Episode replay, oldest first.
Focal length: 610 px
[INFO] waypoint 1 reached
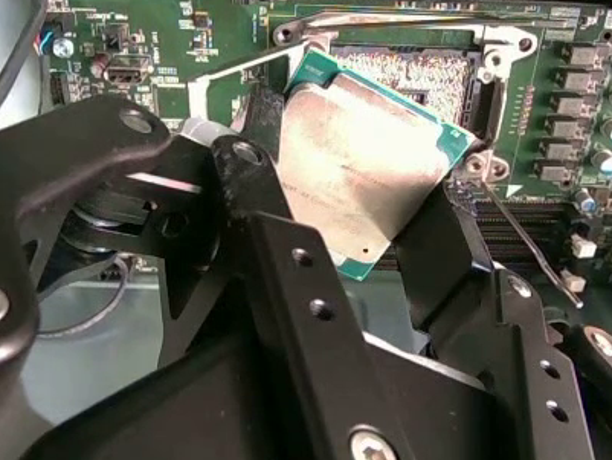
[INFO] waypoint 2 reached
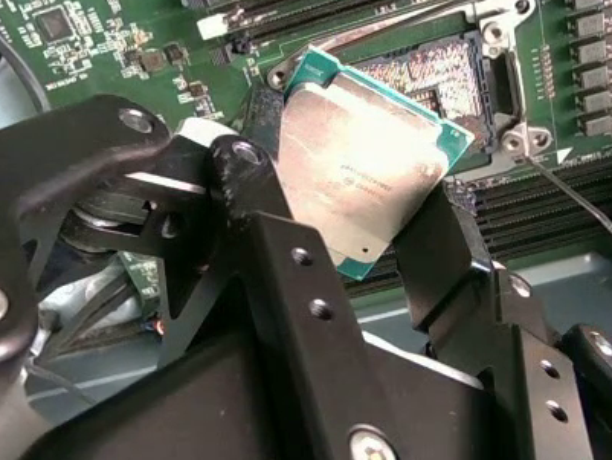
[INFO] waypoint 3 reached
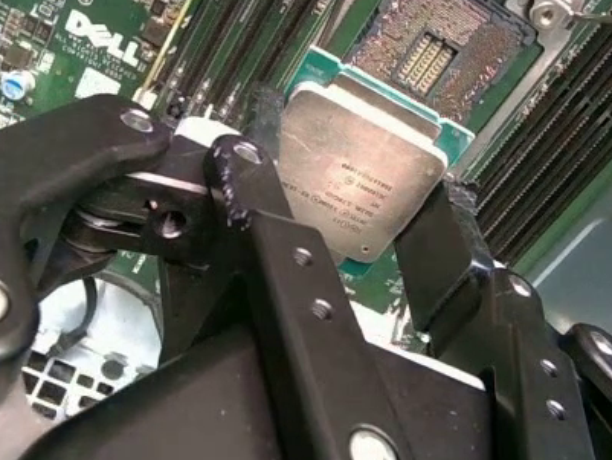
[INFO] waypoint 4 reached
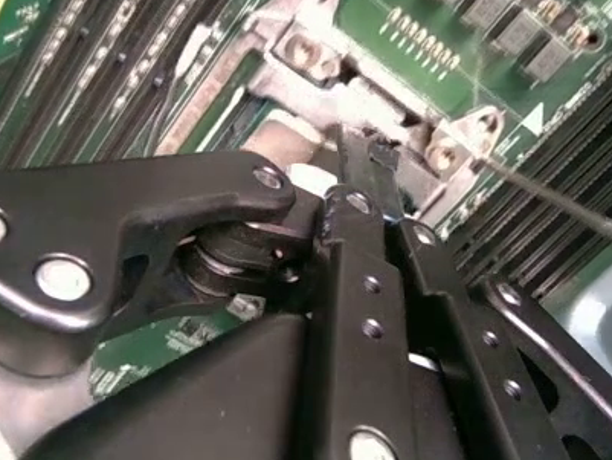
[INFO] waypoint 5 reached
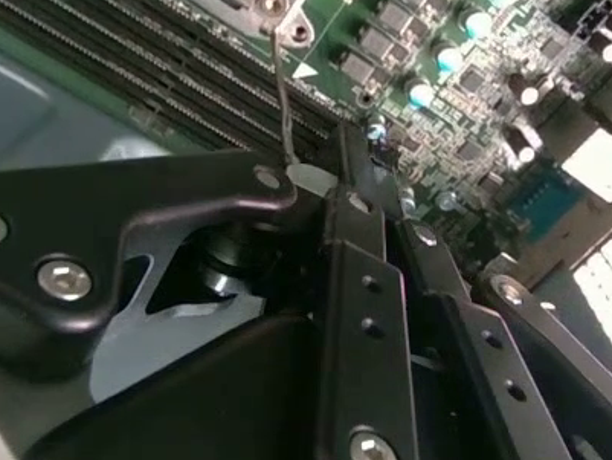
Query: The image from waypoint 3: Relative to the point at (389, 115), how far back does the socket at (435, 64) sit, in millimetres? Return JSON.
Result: {"value_mm": 69}
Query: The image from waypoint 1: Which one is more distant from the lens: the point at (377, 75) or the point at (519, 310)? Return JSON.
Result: {"value": "point at (377, 75)"}
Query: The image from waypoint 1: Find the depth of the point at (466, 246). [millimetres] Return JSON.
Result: {"value_mm": 128}
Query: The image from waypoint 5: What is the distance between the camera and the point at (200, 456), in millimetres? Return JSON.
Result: {"value_mm": 65}
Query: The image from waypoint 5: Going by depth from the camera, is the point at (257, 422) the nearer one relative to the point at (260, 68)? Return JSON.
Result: {"value": true}
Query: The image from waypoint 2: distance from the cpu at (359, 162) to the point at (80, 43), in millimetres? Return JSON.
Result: {"value_mm": 140}
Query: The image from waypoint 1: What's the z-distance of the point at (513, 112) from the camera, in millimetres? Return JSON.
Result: {"value_mm": 248}
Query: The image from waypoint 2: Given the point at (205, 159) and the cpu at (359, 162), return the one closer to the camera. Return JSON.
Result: {"value": "point at (205, 159)"}
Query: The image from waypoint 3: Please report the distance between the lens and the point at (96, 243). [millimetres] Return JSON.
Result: {"value_mm": 106}
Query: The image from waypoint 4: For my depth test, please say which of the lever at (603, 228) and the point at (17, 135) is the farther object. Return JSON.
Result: {"value": "point at (17, 135)"}
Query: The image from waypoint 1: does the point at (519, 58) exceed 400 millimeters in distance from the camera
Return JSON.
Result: {"value": false}
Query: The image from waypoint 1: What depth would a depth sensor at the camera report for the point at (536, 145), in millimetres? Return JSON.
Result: {"value_mm": 256}
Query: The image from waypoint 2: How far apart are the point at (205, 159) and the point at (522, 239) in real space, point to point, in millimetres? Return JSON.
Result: {"value_mm": 191}
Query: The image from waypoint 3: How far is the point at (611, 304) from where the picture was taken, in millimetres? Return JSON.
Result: {"value_mm": 211}
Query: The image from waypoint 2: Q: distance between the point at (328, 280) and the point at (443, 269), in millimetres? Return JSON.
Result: {"value_mm": 52}
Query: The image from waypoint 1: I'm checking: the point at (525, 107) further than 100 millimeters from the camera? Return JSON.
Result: {"value": true}
